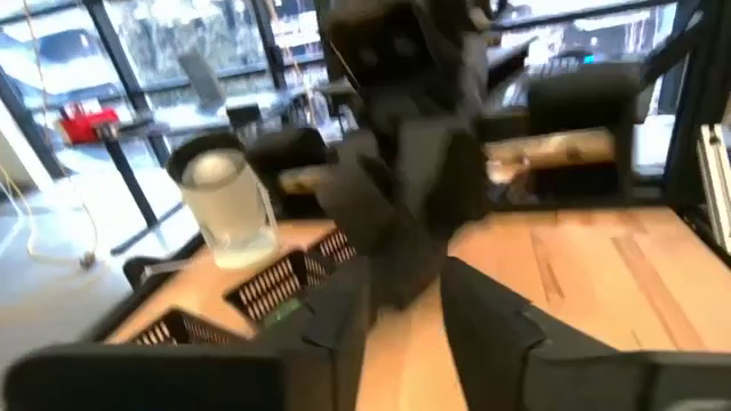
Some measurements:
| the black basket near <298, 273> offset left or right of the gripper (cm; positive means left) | +10 |
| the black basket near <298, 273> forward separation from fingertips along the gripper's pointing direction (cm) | 32 |
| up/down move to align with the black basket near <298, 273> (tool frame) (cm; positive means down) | +19 |
